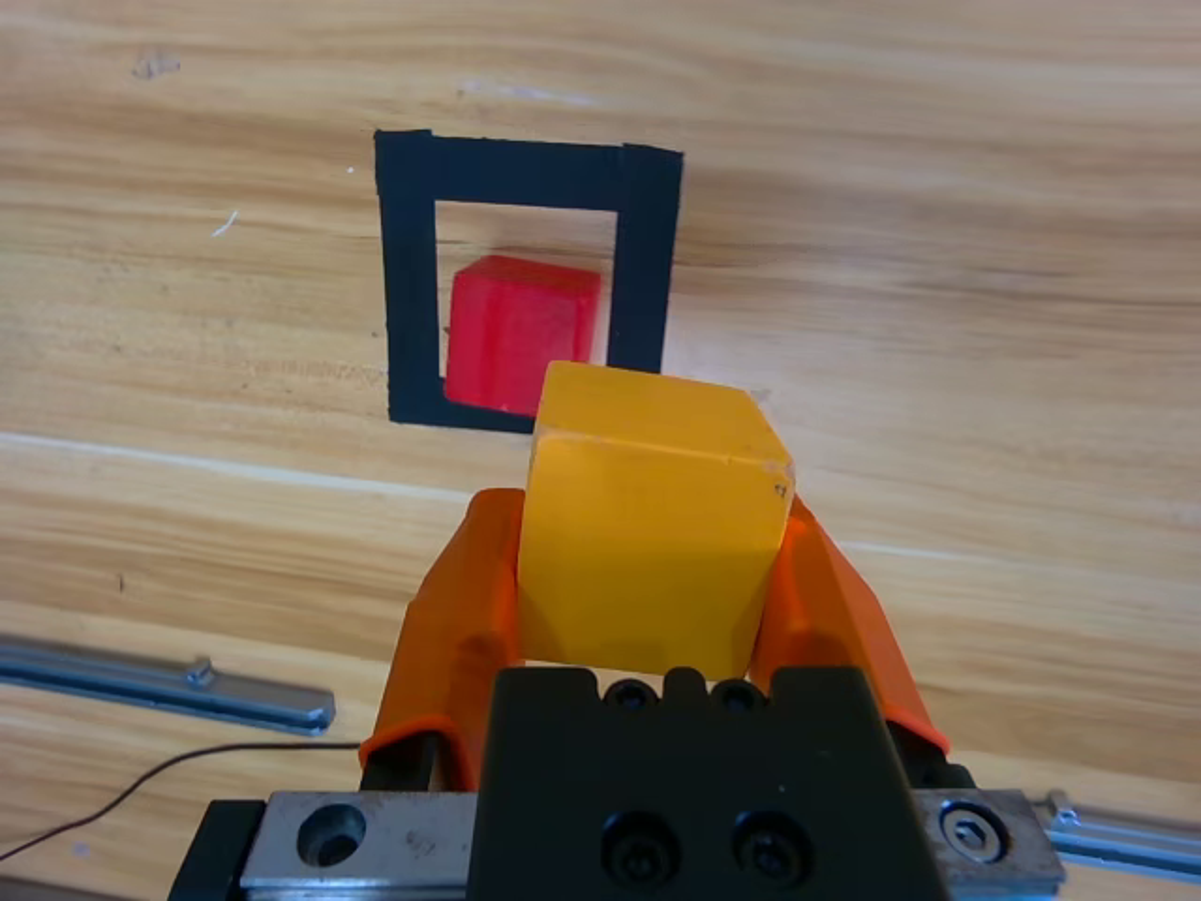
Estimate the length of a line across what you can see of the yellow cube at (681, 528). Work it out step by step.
Actual size ≈ 4.2 cm
Edges: (524, 506), (778, 543)
Size in pixels = √((778 - 524)² + (543 - 506)²) = 257 px
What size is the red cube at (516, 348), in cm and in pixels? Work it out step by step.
Actual size ≈ 5.0 cm
Edges: (506, 412), (531, 262)
Size in pixels = √((531 - 506)² + (412 - 262)²) = 152 px
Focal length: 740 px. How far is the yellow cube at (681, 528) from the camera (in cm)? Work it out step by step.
Distance from the camera = focal length · actual size / size in pixels = 740 · 4.2 / 257 = 12.1 cm
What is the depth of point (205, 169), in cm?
25.5
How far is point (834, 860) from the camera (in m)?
0.063
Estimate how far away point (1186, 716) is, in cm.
28.5
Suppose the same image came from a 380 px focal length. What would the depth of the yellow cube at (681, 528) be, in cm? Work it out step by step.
Distance from the camera = focal length · actual size / size in pixels = 380 · 4.2 / 257 = 6.2 cm
